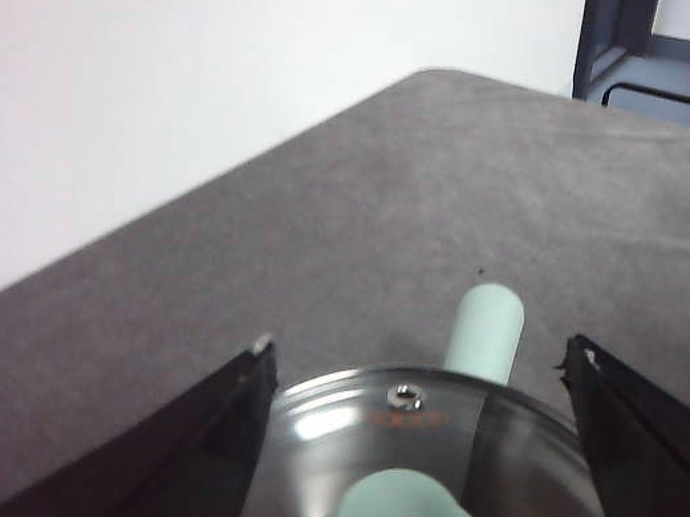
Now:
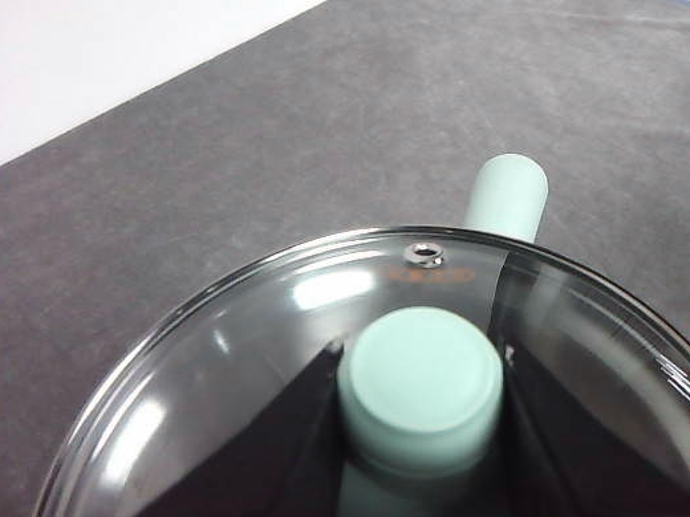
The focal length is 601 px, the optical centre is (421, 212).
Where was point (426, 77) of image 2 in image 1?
[421, 189]
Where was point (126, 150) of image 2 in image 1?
[141, 262]
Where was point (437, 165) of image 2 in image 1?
[430, 274]
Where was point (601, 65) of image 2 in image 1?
[584, 177]
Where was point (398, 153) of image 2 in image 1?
[395, 263]
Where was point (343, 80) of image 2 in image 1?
[344, 192]
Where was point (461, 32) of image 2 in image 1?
[454, 146]
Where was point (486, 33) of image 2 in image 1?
[477, 147]
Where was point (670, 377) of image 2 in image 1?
hidden
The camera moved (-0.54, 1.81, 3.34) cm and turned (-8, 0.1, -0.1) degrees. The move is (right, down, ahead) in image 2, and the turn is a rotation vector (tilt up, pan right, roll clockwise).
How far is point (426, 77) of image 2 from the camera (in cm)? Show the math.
In image 1: (421, 189)
Lens distortion: small
Corrected for the turn = (421, 189) rotated by (8, -0.1, 0.1) degrees = (420, 104)
Parallax in y = 104 − 77 = 27 px
Pixels from centre = 104 − 212 = -108 px
Depth = (focal length × move down − pixels from centre × move ahead) ÷ parallax = (601 × 1.81 − (-108) × 3.34) ÷ 27 = (1087.81 − (-360.72)) ÷ 27 = 1448.53 ÷ 27 = 53.6 cm
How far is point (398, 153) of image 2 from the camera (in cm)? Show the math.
In image 1: (395, 263)
Lens distortion: small
Corrected for the turn = (395, 263) rotated by (8, -0.1, 0.1) degrees = (394, 179)
Parallax in y = 179 − 153 = 26 px
Pixels from centre = 179 − 212 = -33 px
Depth = (focal length × move down − pixels from centre × move ahead) ÷ parallax = (601 × 1.81 − (-33) × 3.34) ÷ 26 = (1087.81 − (-110.22)) ÷ 26 = 1198.03 ÷ 26 = 46.1 cm
